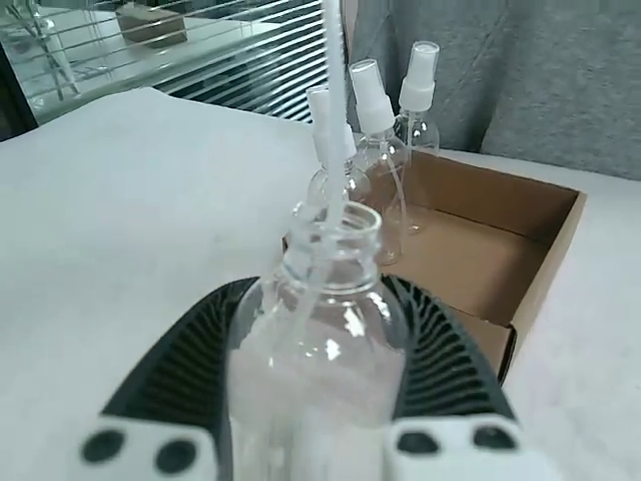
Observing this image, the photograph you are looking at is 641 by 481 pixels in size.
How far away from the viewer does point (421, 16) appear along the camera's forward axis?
1.540 feet

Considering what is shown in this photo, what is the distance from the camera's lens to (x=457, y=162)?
0.370 m

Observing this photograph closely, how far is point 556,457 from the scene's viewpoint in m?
0.223

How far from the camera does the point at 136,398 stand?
3.28 inches

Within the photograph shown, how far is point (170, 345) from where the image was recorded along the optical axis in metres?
0.097

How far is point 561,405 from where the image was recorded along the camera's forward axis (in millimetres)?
245

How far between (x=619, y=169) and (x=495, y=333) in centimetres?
27.6

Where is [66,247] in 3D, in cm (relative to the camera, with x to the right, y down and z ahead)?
(-23.6, 0.5, 40.5)

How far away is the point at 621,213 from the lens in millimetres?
378

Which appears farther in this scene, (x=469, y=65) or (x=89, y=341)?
(x=469, y=65)

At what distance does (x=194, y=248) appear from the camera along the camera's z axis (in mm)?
388

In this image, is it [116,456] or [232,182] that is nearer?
[116,456]

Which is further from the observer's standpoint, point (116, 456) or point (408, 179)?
point (408, 179)

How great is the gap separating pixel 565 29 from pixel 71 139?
594 mm

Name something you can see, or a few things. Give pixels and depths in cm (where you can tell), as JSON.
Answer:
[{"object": "cardboard box", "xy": [547, 266], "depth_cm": 26.4}, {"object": "tube", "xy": [335, 120]}, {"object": "upright clear bottle", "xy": [317, 360]}]

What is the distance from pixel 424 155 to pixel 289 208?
0.141 meters

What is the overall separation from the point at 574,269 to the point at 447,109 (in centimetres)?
23.8

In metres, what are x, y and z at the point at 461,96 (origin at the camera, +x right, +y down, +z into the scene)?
(0.138, -0.153, 0.480)
